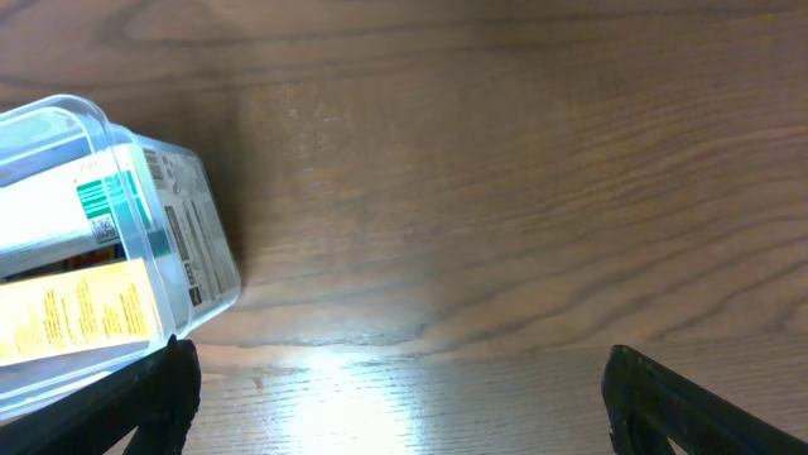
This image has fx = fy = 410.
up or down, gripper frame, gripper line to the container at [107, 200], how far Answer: up by 0.4 centimeters
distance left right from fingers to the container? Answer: left by 13.6 centimeters
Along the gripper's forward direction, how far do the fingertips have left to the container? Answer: ~10.3 centimeters
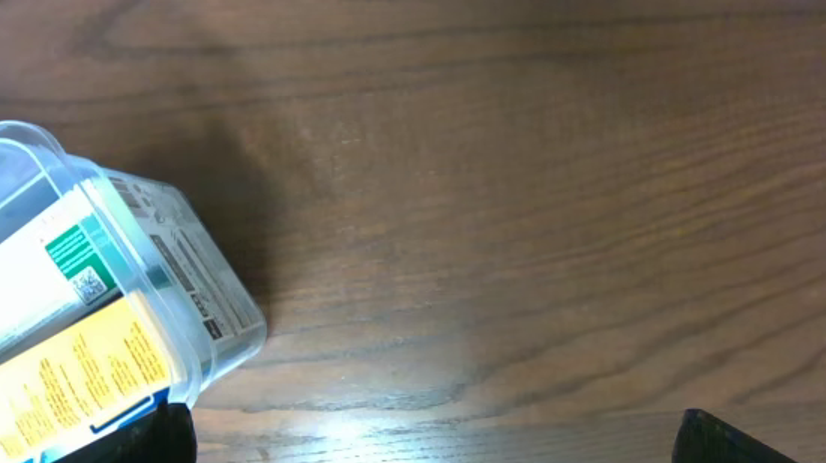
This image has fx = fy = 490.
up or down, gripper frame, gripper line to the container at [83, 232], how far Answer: up by 0.3 centimeters
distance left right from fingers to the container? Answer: left by 14.2 centimeters
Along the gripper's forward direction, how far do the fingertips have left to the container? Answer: ~11.0 centimeters
